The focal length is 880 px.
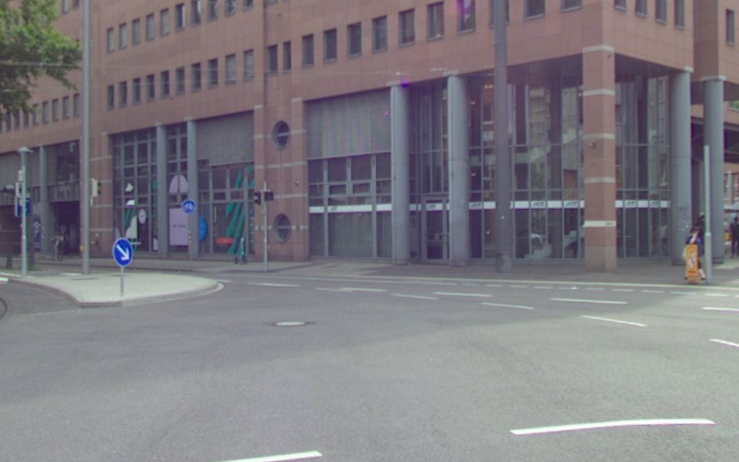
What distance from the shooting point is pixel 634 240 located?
37.0 metres

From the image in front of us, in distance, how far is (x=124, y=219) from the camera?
159 ft

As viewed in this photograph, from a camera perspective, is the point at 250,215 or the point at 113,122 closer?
the point at 250,215

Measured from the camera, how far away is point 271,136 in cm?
3940

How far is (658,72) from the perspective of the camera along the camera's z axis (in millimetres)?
31580

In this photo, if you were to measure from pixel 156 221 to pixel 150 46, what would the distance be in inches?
358

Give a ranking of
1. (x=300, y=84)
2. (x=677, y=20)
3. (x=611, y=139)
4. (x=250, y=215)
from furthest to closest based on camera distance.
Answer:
(x=250, y=215) > (x=300, y=84) > (x=677, y=20) > (x=611, y=139)

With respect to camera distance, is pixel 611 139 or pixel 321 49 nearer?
pixel 611 139

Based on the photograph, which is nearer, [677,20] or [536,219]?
[677,20]

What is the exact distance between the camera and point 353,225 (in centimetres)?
3652

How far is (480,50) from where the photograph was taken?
3126 centimetres

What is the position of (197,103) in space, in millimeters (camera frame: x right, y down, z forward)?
(-8498, -6086, 42960)

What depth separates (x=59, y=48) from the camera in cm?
3312

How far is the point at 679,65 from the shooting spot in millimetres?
31862

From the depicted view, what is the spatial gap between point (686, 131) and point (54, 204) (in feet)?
125

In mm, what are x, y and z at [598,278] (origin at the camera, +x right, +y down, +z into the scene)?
(6923, 1390, 27658)

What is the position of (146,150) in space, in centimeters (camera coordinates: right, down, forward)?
(-1321, -460, 5121)

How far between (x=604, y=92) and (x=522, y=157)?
700cm

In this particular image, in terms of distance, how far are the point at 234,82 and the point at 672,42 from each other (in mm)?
19275

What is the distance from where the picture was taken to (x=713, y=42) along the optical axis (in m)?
34.3

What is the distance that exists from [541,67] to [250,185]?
51.4ft

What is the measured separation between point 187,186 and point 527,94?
18.7 meters

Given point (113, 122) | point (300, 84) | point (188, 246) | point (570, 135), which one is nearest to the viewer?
point (570, 135)
